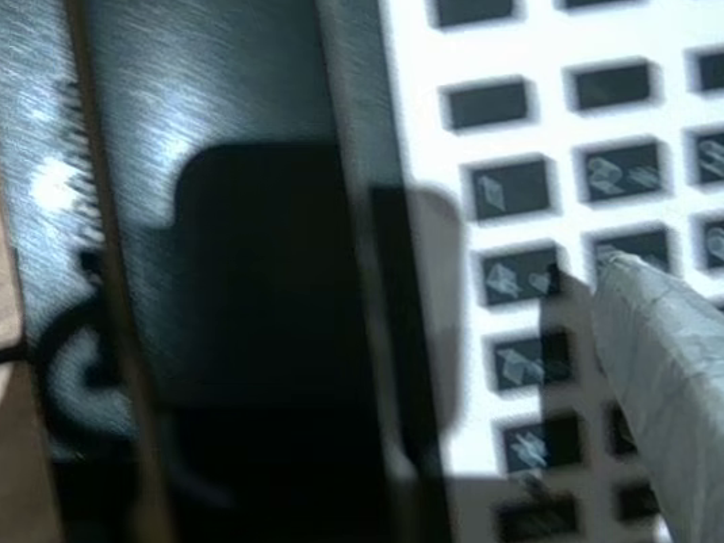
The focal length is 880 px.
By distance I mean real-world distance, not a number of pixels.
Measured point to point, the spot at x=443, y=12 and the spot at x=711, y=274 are 2.6 in apart.
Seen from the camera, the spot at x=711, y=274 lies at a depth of 6.5 in.
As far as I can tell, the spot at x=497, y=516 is 6.3 in from the camera.
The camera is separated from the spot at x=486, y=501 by 6.2 in.
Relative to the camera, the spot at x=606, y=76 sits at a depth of 6.2 in.
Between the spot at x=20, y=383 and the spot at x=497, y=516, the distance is 3.9 in.
